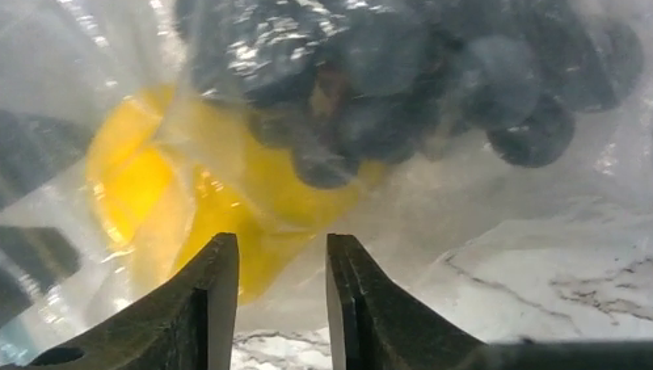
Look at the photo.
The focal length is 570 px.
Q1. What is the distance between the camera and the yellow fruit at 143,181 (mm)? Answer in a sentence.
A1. The yellow fruit at 143,181 sits 153 mm from the camera.

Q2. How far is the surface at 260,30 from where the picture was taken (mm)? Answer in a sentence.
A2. From where the picture was taken, the surface at 260,30 is about 144 mm away.

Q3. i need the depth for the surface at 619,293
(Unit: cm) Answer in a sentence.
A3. The z-distance from the camera to the surface at 619,293 is 15.4 cm.

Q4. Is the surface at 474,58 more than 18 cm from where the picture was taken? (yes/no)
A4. no

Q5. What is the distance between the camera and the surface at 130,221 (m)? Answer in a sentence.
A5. The surface at 130,221 is at a depth of 0.155 m.

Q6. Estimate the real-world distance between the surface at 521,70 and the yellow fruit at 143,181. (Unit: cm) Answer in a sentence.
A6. The actual distance between the surface at 521,70 and the yellow fruit at 143,181 is close to 10.2 cm.

